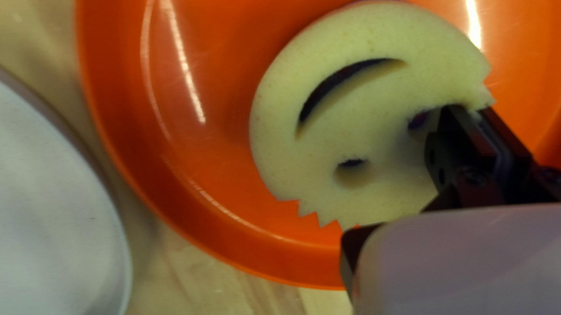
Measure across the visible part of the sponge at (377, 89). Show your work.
Real size ≈ 10.2 cm
Edge pixels: (300, 215), (427, 10)
Size in the image = √((427 - 300)² + (215 - 10)²) = 241 px
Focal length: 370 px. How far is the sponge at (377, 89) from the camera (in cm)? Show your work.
Depth = focal length × real size / size in the image = 370 × 10.2 / 241 = 15.7 cm
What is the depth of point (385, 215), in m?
0.174
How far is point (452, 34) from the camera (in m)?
0.135
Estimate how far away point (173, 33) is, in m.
0.166
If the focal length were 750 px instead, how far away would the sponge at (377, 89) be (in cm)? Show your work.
Depth = focal length × real size / size in the image = 750 × 10.2 / 241 = 31.7 cm
